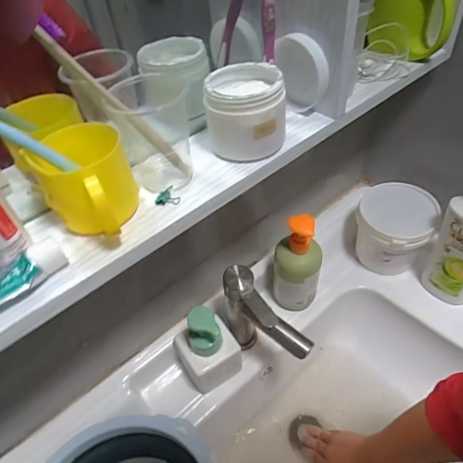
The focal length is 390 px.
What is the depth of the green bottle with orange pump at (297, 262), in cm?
60.4
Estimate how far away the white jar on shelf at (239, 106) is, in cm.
38.2
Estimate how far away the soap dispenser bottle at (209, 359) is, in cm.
55.5
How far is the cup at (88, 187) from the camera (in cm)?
31.8
